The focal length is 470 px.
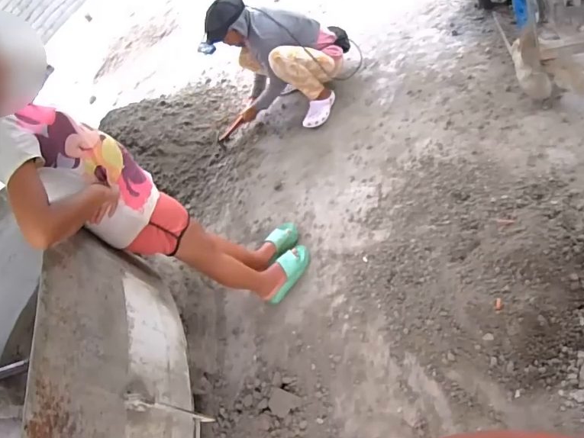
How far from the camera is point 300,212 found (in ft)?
6.561

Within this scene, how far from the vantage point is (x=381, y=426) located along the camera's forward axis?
1.340 m

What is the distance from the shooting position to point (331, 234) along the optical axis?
184.1cm

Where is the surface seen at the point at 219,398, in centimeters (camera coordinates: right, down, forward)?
(-31.0, 65.9, 170.4)

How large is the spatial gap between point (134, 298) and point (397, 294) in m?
0.858

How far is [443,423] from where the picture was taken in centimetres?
126.2

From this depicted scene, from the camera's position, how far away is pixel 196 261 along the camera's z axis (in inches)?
58.24

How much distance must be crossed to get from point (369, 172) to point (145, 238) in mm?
1014

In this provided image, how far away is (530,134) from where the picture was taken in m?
1.628

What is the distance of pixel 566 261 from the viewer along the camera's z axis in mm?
1275

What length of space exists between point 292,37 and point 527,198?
125.2 cm

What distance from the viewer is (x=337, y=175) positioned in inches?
77.93

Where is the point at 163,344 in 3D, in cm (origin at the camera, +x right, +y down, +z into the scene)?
(-34.7, 30.1, 116.0)

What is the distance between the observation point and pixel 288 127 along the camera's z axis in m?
2.371

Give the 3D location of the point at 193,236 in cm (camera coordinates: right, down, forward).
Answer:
(-30.4, 4.5, 142.4)

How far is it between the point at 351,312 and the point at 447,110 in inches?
37.83

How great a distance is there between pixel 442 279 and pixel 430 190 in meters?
0.412
